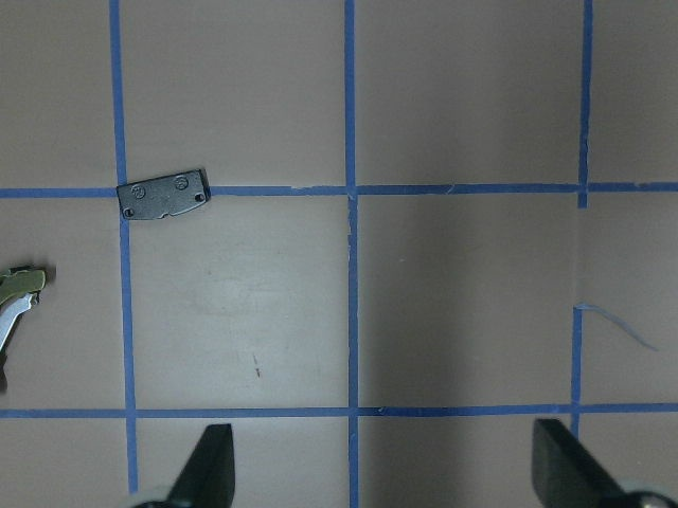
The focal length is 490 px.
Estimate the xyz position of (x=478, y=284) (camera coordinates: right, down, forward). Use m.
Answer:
(0.145, 0.030, 0.523)

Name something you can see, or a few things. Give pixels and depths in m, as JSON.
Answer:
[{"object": "pad plate", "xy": [164, 198], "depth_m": 0.506}]

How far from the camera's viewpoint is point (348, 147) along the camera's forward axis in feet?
1.678

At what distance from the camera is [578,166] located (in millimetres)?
513

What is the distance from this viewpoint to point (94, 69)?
504 millimetres

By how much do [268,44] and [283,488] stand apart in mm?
474

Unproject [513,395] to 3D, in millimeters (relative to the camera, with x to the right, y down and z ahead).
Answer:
(186, 151, 532)

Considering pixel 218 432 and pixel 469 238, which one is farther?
pixel 469 238

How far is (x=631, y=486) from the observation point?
54.1 cm

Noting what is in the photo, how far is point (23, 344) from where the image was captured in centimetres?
52.6

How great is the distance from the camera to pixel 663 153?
20.18 inches

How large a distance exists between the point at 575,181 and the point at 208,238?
391 millimetres

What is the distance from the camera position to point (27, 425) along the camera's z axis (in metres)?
0.534

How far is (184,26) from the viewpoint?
50.1cm

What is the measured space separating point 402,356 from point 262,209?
0.217 metres

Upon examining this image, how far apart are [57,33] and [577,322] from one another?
62.1cm
